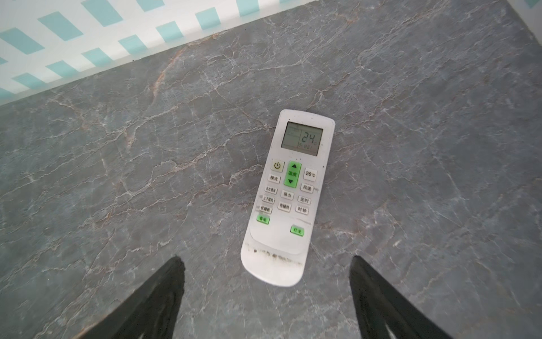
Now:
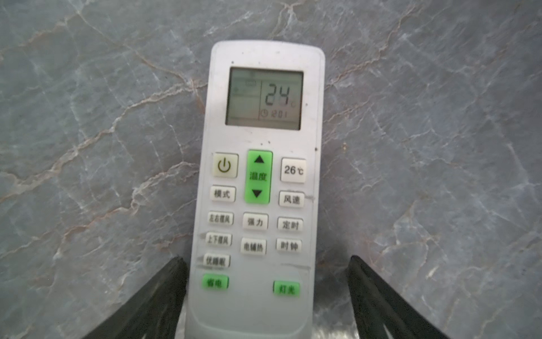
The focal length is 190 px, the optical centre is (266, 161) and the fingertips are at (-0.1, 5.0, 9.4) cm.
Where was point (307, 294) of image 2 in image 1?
[307, 236]
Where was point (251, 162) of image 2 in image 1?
[290, 166]
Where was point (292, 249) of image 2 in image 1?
[303, 212]
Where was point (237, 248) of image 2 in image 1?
[276, 205]
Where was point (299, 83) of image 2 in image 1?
[320, 134]
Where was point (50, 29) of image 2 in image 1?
[201, 95]
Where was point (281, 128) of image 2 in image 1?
[307, 153]
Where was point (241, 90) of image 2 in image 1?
[290, 132]
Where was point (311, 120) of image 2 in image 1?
[323, 152]
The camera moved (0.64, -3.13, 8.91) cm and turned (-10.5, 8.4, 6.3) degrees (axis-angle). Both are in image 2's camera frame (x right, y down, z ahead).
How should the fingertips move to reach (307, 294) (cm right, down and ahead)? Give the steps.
Same point in image 1: (307, 236)
Lens distortion: small
Without the rotation = (307, 236) rotated by (10.5, -8.4, -6.3) degrees = (283, 194)
Disparity in y = 194 - 294 = -100 px
Pixels from centre = 194 - 161 = 33 px
Depth = (focal length × move down - pixels from centre × move ahead) / disparity = (190 × (-3.13) - 33 × 8.91) / (-100) = (-594.7 - 294.03) / (-100) = -888.73 / (-100) = 8.9 cm
Right of the camera ≈ 1.9 cm
Down from the camera ≈ 5.8 cm
Offset = (right, down, depth) - fingertips = (1.9, 5.8, 8.9) - (-0.1, 5.0, 9.4) = (2.0, 0.8, -0.5) cm
Would closing now pinch that exact spot? maybe
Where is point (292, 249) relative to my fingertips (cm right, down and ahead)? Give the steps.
Same point in image 1: (303, 212)
Lens distortion: small
Without the rotation = (303, 212) rotated by (10.5, -8.4, -6.3) degrees = (277, 173)
Disparity in y = 173 - 249 = -76 px
Pixels from centre = 173 - 161 = 12 px
Depth = (focal length × move down - pixels from centre × move ahead) / disparity = (190 × (-3.13) - 12 × 8.91) / (-76) = (-594.7 - 106.92) / (-76) = -701.62 / (-76) = 9.2 cm
Right of the camera ≈ 1.3 cm
Down from the camera ≈ 4.0 cm
Offset = (right, down, depth) - fingertips = (1.3, 4.0, 9.2) - (-0.1, 5.0, 9.4) = (1.4, -1.0, -0.2) cm
Would closing now pinch that exact spot? maybe
